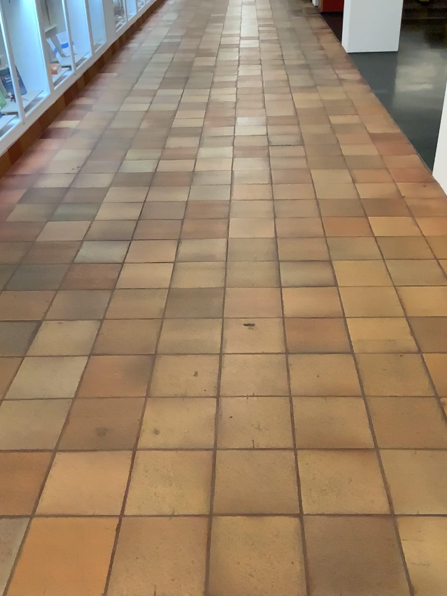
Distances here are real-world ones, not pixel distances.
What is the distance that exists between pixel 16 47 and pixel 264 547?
383 centimetres

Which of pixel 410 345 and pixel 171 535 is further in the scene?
pixel 410 345

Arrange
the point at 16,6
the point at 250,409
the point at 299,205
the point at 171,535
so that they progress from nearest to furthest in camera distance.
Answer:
the point at 171,535 < the point at 250,409 < the point at 299,205 < the point at 16,6

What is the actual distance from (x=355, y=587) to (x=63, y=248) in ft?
7.30

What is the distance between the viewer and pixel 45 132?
481 cm

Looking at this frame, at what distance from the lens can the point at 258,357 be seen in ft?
7.71

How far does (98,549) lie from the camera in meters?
1.66

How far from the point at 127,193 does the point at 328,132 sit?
1.72 m

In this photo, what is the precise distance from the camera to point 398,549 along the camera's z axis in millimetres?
1619

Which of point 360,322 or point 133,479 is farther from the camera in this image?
point 360,322

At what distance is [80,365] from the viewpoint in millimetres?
2349

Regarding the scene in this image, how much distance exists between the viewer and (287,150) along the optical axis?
430cm

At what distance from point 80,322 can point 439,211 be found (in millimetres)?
2048

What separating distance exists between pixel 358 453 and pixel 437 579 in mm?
446

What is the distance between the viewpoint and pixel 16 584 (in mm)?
1587

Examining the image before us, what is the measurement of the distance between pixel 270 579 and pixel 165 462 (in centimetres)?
50

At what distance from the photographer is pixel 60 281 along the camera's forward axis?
290 centimetres

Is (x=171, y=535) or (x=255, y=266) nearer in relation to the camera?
(x=171, y=535)

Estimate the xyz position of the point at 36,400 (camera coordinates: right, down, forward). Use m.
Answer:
(-0.65, 0.36, 2.19)

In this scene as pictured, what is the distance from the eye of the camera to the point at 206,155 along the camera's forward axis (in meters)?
4.26

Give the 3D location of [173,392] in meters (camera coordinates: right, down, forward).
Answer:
(-0.17, 0.33, 2.21)

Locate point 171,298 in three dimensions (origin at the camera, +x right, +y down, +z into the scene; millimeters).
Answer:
(-229, 3, 2728)

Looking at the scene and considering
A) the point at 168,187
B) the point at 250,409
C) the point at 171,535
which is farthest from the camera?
the point at 168,187
